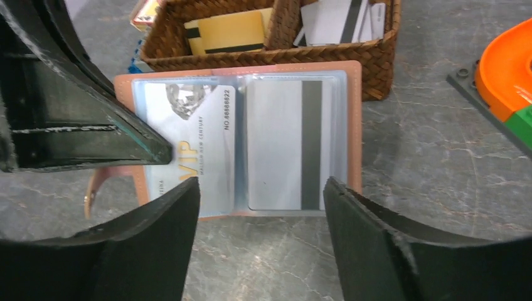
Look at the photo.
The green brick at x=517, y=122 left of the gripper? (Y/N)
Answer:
N
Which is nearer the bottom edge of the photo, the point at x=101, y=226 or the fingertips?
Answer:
the point at x=101, y=226
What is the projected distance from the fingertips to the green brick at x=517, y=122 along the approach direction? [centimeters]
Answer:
6.6 cm
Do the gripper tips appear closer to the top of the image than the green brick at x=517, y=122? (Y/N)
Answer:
N
